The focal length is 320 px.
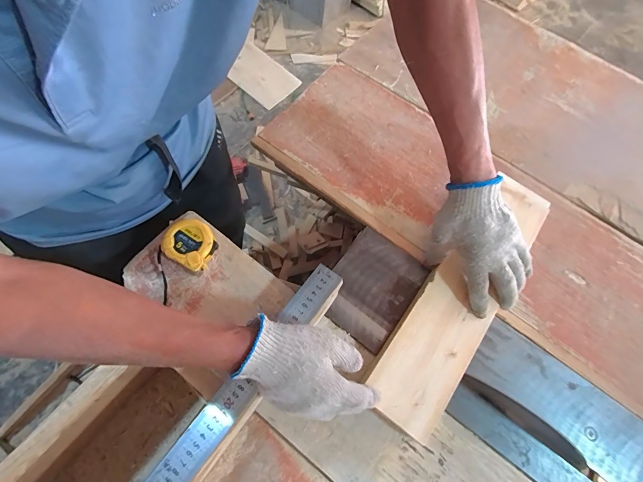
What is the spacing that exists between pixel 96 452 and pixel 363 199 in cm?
56.1

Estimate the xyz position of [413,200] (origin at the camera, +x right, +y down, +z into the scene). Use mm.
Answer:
(149, -66, 524)

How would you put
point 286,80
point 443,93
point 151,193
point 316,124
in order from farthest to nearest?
point 286,80
point 316,124
point 151,193
point 443,93

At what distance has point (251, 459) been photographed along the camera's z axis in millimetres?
382

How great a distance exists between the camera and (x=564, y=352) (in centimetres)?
45.0

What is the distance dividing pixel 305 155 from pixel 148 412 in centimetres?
48.5

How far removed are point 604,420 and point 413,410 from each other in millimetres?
259

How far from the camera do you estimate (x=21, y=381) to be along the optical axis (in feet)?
3.53

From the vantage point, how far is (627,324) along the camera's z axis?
470mm

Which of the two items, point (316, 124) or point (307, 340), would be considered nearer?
point (307, 340)

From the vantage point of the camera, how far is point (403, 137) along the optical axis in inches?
22.52

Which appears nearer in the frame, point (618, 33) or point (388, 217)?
point (388, 217)

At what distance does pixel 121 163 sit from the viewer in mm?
316

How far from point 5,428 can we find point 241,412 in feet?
1.34

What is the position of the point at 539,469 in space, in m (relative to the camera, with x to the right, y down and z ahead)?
(0.268, 0.281, 0.399)

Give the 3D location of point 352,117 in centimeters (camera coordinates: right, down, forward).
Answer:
(5.6, -22.1, 57.7)

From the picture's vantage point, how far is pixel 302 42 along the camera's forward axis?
1.74m

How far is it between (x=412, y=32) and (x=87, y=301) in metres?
0.42

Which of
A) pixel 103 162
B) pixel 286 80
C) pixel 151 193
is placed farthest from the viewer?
pixel 286 80

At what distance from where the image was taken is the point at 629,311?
0.48m

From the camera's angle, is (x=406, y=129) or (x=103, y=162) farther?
(x=406, y=129)

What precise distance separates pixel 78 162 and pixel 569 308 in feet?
2.06

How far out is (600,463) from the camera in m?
0.40
